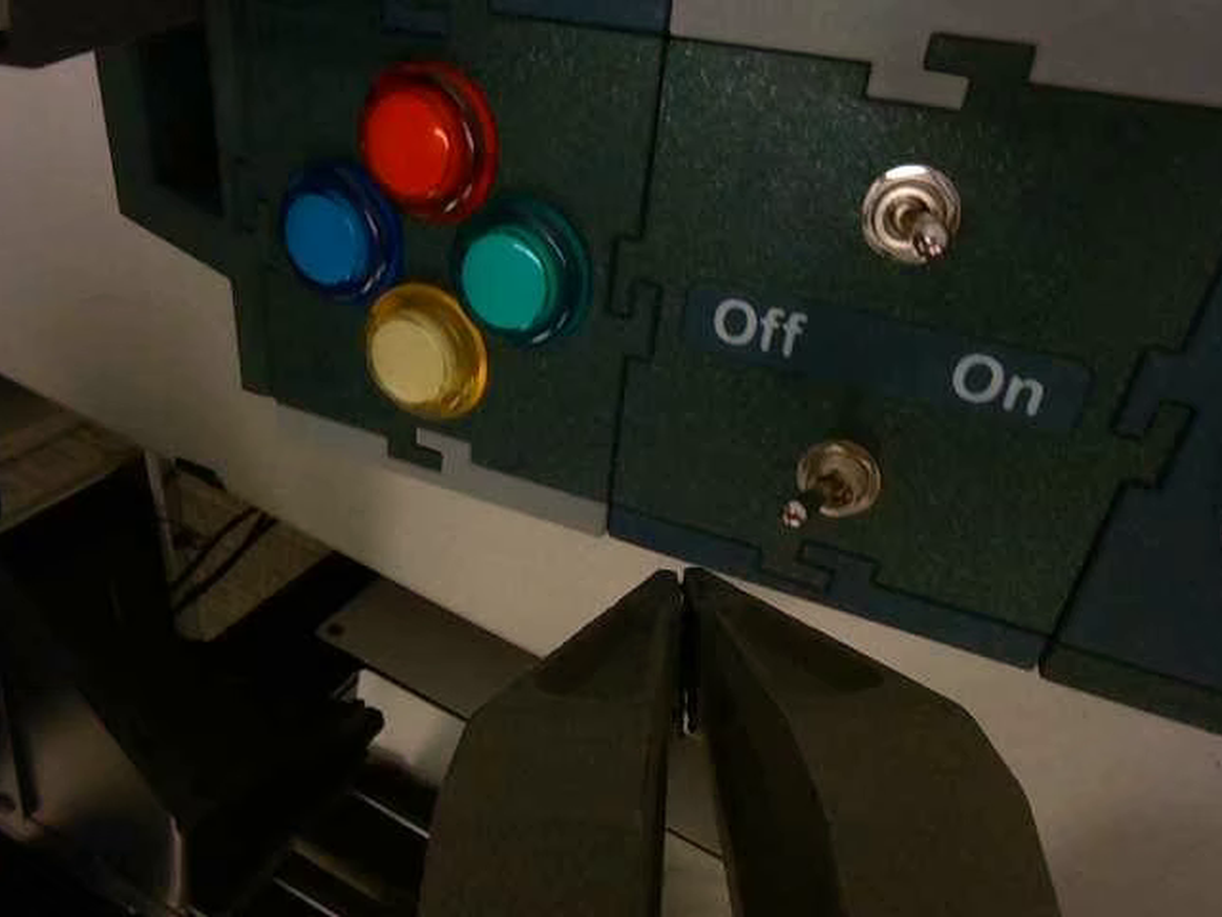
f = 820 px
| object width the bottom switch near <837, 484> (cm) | 1.8 |
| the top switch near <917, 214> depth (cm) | 14.4 |
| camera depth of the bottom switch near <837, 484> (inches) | 6.5 |
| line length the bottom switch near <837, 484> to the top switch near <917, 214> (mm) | 54 |
